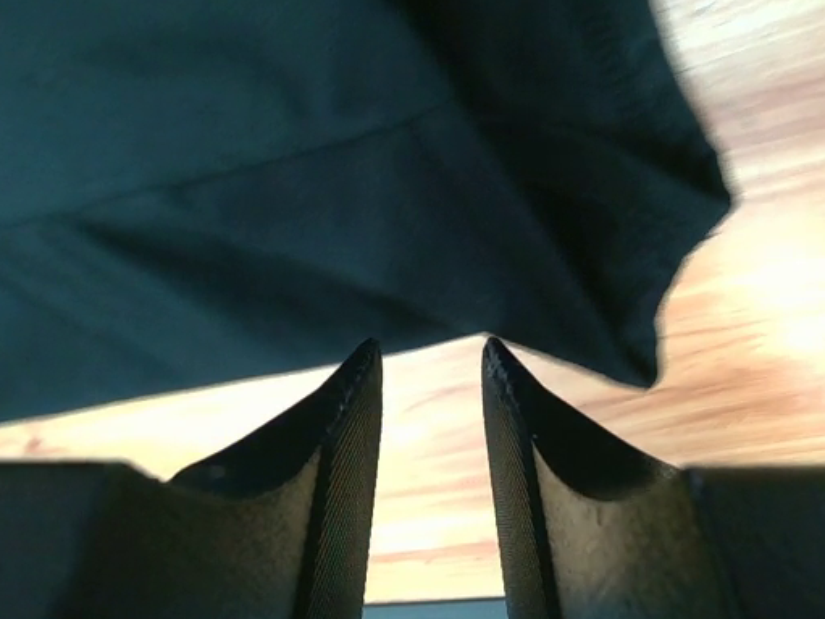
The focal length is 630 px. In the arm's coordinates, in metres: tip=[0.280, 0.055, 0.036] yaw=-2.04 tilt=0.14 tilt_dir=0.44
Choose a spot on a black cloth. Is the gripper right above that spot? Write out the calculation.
Black cloth: at (255, 126)
Going straight down, the gripper lands at: (439, 306)
Offset right in the image ≈ -0.039 m
Offset up in the image ≈ 0.049 m
Image right, in the arm's axes = (cos(yaw), sin(yaw)) = (cos(-2.04), sin(-2.04)) = (-0.452, -0.892)
Image up, in the arm's axes = (-sin(yaw), cos(yaw)) = (0.892, -0.452)
Move = offset right * image right + offset up * image up = -0.039 * (-0.452, -0.892) + 0.049 * (0.892, -0.452) = (0.061, 0.013) m
Goal = tip + move = (0.280, 0.055) + (0.061, 0.013) = (0.341, 0.068) m
Length of the move = sqrt(0.061^2 + 0.013^2) = 0.062 m
Lined up (within 0.02 m)? 0.062 >= 0.02, so no
